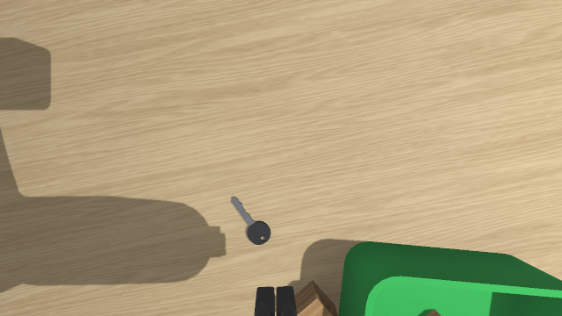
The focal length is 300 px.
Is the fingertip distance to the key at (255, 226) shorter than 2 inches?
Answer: no
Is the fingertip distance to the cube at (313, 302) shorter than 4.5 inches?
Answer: yes
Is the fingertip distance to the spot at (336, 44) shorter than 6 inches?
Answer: no
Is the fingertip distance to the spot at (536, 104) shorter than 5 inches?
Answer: no
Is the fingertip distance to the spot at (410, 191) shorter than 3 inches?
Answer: no
